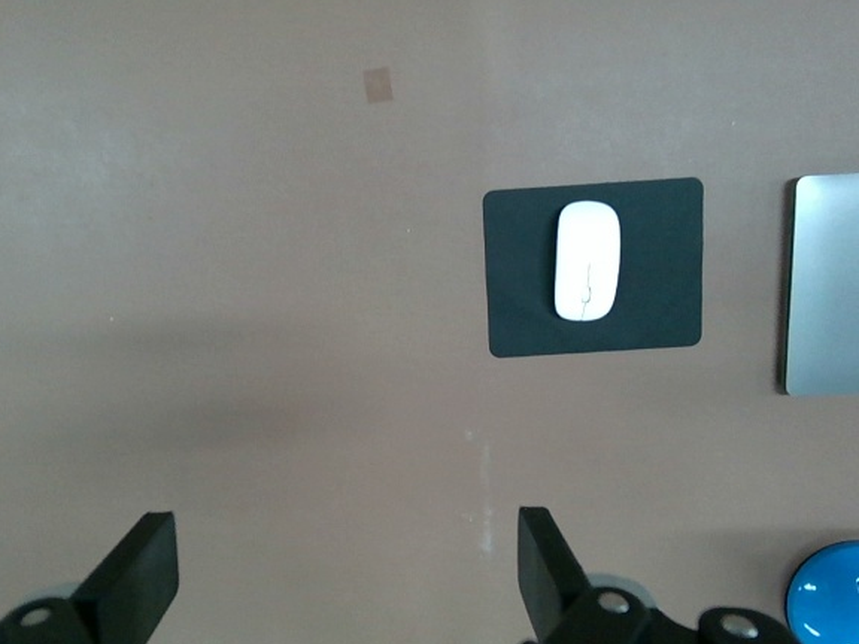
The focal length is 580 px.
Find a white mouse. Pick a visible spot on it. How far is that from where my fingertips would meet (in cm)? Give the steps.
Where the fingertips would meet: pixel (350, 520), depth ≈ 16.4 cm
White mouse: pixel (588, 227), depth ≈ 53.4 cm
Ahead = object depth - fingertip depth = 53.4 - 16.4 = 37.0 cm
Right of the fingertips ≈ 19.7 cm
Down from the fingertips ≈ -13.1 cm
Distance = √(ahead² + right² + down²) = √(37.0² + 19.7² + (-13.1)²) = 43.9 cm
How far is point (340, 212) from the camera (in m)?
0.552
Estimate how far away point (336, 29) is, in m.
0.524
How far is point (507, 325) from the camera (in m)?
0.565
